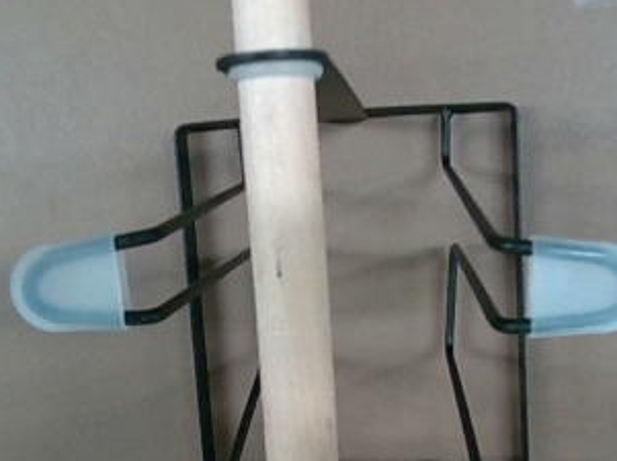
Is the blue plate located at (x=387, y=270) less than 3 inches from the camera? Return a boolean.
I'd need a view that shows the blue plate, and this one doesn't.

